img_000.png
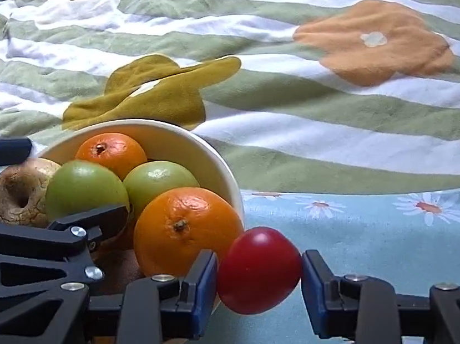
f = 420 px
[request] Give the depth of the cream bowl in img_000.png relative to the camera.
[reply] Roughly 29.0 cm.
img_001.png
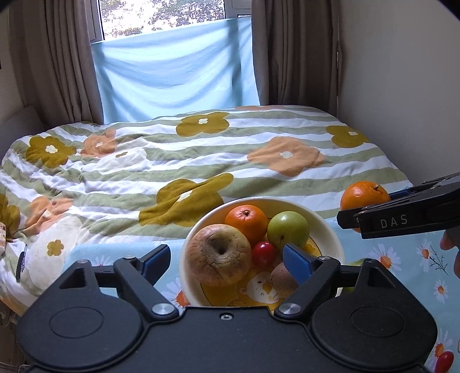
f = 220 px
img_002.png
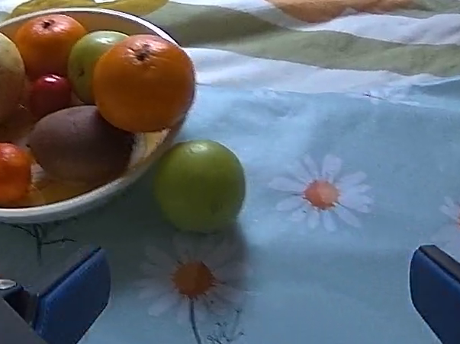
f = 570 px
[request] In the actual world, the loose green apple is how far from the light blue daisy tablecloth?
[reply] Roughly 13.1 cm.
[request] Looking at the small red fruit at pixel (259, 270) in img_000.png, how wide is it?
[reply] I'd put it at 3.2 cm.
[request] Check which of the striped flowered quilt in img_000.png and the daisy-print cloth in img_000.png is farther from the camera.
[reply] I'd go with the striped flowered quilt.
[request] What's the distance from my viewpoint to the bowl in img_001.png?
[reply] Its depth is about 25.9 cm.
